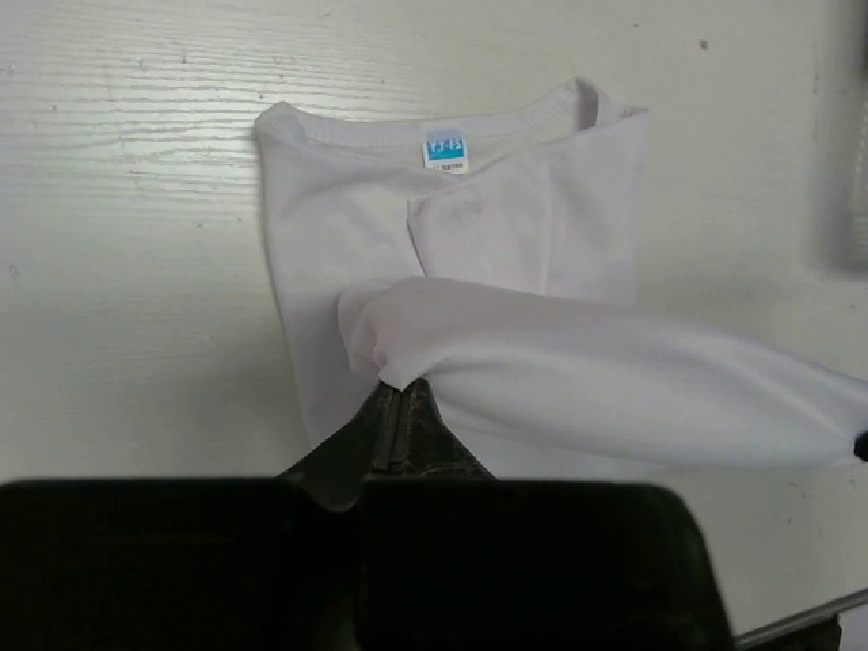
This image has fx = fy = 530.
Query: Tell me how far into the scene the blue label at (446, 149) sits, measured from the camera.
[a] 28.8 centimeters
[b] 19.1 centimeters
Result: [a]
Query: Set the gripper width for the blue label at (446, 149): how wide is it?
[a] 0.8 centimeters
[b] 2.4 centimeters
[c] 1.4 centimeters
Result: [b]
